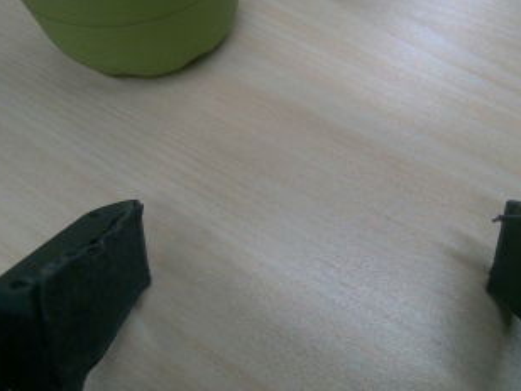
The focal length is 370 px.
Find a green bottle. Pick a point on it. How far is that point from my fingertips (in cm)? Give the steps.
Where the fingertips would meet: pixel (314, 209), depth ~ 11.2 cm
Green bottle: pixel (129, 29), depth ~ 10.5 cm
Ahead = object depth - fingertip depth = 10.5 - 11.2 = -0.7 cm
Right of the fingertips ~ -5.4 cm
Down from the fingertips ~ -5.2 cm
Distance = sqrt(ahead**2 + right**2 + down**2) = sqrt((-0.7)**2 + (-5.4)**2 + (-5.2)**2) = 7.5 cm
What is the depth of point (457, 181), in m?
0.11
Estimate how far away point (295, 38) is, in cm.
14.0
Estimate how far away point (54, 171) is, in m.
0.11
